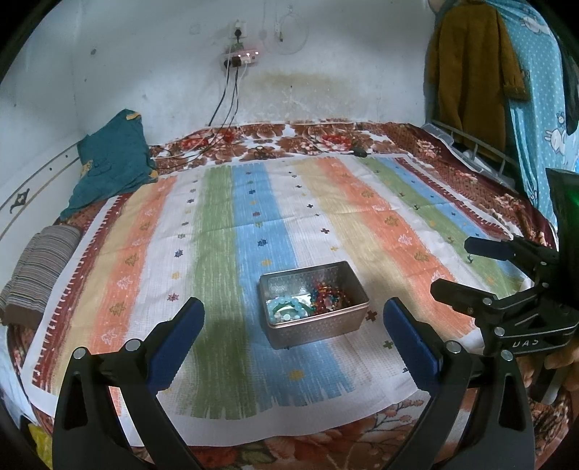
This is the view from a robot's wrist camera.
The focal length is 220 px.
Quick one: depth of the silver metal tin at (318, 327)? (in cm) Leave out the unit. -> 28.0
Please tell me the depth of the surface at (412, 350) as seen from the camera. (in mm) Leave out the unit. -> 76
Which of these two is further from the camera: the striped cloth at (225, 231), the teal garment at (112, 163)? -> teal garment
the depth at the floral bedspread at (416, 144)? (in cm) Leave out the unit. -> 101.2
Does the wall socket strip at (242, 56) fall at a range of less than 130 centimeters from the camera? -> yep
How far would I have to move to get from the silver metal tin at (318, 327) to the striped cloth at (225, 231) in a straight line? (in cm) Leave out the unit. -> 32.3
